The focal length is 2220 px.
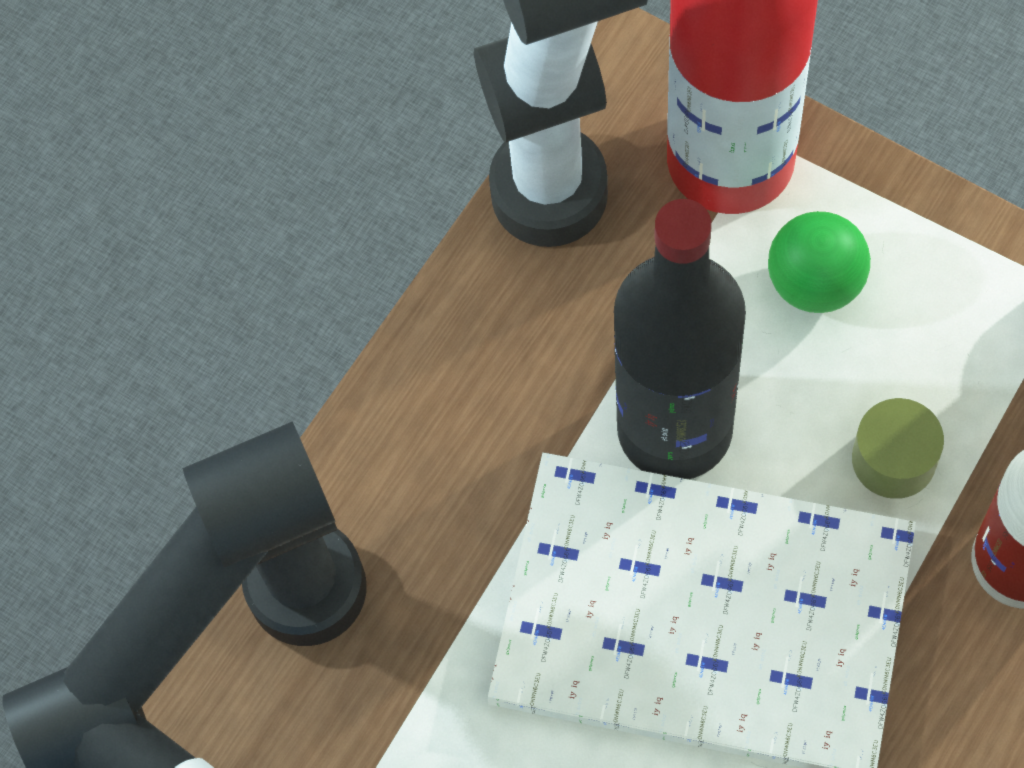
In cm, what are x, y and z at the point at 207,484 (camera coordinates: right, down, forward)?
(-15.7, 5.2, 114.5)

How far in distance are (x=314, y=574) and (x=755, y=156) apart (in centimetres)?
39.2

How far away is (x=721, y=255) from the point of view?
149.5cm

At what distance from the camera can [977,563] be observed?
138.8cm

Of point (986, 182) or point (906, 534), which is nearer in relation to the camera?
point (906, 534)

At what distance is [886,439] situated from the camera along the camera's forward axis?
55.07 inches

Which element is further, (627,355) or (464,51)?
(464,51)

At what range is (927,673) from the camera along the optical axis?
1.38 metres

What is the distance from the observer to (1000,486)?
4.264ft

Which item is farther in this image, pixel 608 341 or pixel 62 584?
pixel 62 584

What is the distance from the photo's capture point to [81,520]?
213.0cm

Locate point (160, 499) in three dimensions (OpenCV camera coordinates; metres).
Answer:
(-0.338, 0.111, 2.133)

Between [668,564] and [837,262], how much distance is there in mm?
222

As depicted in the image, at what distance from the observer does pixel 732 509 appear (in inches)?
55.51

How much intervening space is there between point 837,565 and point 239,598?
38.1cm

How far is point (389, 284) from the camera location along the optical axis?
7.234 ft

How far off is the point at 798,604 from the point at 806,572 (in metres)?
0.02
